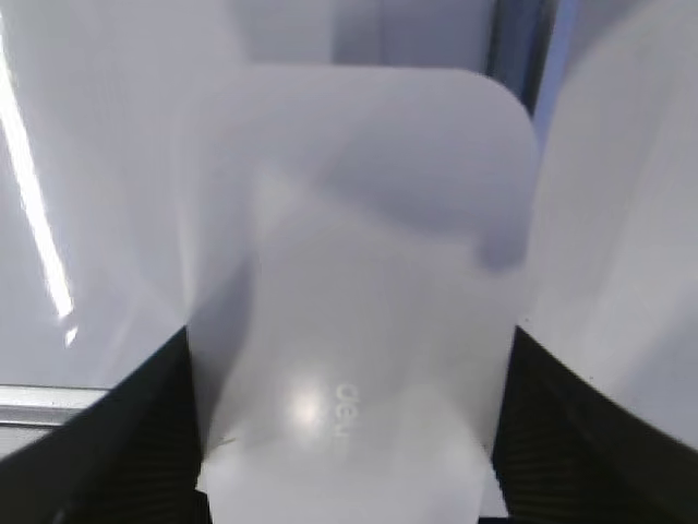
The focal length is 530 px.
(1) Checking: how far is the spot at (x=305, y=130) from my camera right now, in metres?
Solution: 0.089 m.
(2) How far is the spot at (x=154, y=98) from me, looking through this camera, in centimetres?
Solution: 14.9 cm.
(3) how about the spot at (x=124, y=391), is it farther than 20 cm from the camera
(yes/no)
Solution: No.
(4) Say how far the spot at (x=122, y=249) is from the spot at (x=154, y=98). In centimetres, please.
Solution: 5.3 cm.
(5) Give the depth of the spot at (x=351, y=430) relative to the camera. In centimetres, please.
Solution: 10.4 cm.
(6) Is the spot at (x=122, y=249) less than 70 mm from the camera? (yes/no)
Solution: No.
